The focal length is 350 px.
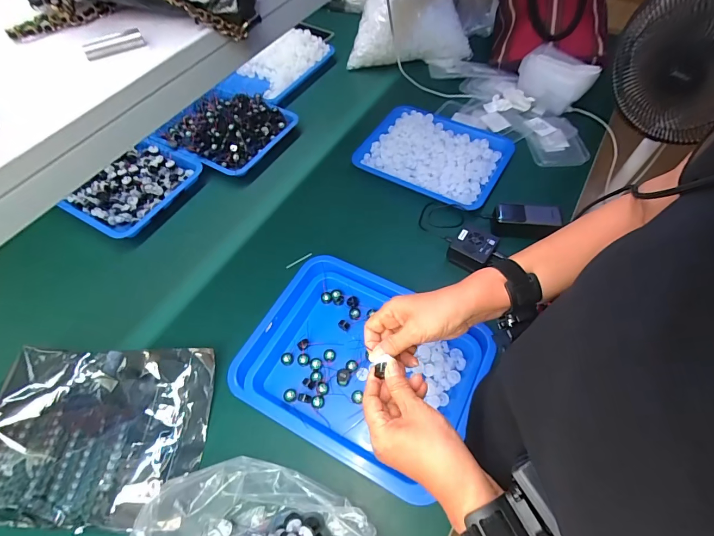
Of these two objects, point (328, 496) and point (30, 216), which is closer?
point (30, 216)

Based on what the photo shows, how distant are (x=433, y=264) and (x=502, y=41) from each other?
739 mm

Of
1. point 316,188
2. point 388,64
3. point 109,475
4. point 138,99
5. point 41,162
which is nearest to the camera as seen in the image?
point 41,162

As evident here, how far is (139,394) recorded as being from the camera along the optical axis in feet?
1.926

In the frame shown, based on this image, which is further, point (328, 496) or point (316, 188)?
point (316, 188)

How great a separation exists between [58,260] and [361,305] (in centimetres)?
62.7

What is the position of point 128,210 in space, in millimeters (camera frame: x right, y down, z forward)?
(-507, -128, 800)

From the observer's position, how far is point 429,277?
2.401ft

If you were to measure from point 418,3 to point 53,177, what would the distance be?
3.077 feet

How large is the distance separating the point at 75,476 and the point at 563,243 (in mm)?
737

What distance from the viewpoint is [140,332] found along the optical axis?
0.788 m

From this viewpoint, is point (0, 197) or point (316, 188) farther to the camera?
point (316, 188)

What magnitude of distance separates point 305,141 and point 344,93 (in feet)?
0.728

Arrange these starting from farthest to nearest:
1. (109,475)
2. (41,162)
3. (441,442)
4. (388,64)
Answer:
(388,64) → (109,475) → (41,162) → (441,442)

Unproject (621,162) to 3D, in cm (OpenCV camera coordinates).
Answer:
(71.6, -28.3, 92.0)

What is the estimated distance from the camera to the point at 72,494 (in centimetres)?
51.5

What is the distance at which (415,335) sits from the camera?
0.360 meters

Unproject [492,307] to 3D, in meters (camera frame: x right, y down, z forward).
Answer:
(0.147, 0.043, 0.369)

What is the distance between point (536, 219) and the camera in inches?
27.24

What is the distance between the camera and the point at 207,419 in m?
0.574

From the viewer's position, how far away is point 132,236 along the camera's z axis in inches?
30.73

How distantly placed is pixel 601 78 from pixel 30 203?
1104 mm

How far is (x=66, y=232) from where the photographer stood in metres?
0.734
